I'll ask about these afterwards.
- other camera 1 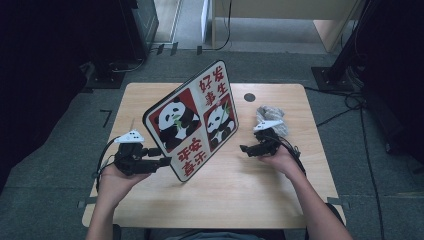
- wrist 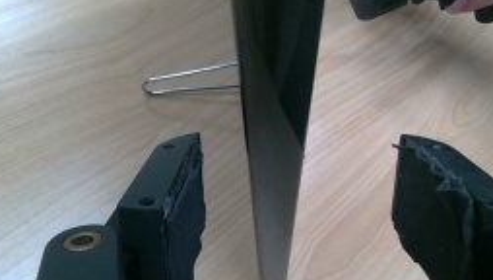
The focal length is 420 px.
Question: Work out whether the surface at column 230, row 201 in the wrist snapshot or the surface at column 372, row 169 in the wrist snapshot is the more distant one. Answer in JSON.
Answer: {"estimate": "surface at column 372, row 169 in the wrist snapshot"}

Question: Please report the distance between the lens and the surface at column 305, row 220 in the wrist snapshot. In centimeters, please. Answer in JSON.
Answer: {"estimate_cm": 26.9}

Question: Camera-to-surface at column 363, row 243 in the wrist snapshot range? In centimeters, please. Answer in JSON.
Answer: {"estimate_cm": 27.1}

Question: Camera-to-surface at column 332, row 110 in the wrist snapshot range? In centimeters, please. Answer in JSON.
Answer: {"estimate_cm": 32.5}

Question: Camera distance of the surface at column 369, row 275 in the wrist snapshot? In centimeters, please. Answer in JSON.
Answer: {"estimate_cm": 26.0}

